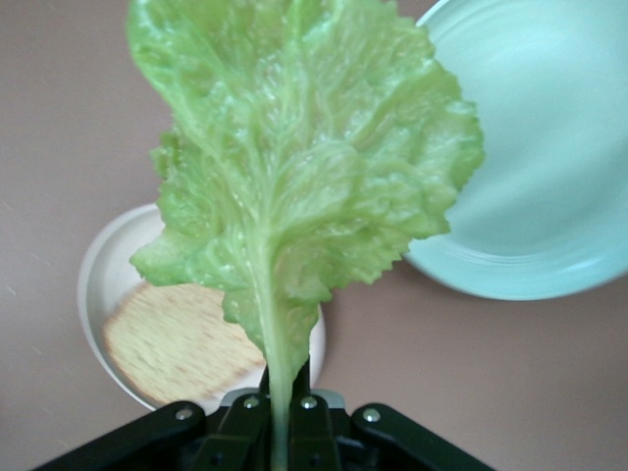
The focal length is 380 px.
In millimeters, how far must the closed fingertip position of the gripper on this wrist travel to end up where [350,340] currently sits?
153

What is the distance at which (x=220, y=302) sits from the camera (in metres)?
0.290

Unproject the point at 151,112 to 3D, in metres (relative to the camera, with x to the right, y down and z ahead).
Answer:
(-0.124, -0.094, 0.284)

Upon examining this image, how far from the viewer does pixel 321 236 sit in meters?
0.121

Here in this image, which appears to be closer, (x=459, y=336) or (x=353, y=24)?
(x=353, y=24)

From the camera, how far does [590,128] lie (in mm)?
234

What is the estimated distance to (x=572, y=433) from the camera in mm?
301

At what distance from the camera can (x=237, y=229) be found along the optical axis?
117 millimetres

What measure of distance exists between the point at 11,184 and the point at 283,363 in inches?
12.87

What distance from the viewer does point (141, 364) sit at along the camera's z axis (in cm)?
31.6

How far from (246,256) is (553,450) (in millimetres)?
334

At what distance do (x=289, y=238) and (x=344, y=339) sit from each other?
0.696 ft

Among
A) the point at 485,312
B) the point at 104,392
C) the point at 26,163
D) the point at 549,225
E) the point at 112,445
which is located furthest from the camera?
the point at 104,392

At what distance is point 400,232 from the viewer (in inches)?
4.79

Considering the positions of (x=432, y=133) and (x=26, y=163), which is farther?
(x=26, y=163)

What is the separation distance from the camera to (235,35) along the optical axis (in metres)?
0.103

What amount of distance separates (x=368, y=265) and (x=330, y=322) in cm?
18.7

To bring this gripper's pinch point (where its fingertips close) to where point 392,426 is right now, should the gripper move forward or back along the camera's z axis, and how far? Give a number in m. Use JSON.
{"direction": "back", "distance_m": 0.059}

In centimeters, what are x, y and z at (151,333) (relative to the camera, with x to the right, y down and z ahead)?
(-13.3, 7.7, 30.5)

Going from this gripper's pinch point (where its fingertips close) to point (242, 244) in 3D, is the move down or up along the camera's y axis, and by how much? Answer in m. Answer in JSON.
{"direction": "up", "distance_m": 0.057}

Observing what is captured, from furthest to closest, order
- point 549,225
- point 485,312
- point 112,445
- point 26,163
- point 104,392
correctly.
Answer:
point 104,392 > point 26,163 > point 485,312 > point 549,225 > point 112,445

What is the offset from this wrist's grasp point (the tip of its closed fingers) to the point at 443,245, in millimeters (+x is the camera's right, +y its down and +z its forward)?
(99, -54, 99)

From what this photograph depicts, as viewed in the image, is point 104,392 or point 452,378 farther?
point 104,392

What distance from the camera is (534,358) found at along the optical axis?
28.9 cm

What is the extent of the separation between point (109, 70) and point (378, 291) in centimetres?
26.2

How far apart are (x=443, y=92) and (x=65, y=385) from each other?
434 mm

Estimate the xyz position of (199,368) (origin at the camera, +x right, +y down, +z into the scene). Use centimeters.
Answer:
(-9.5, 10.7, 30.9)
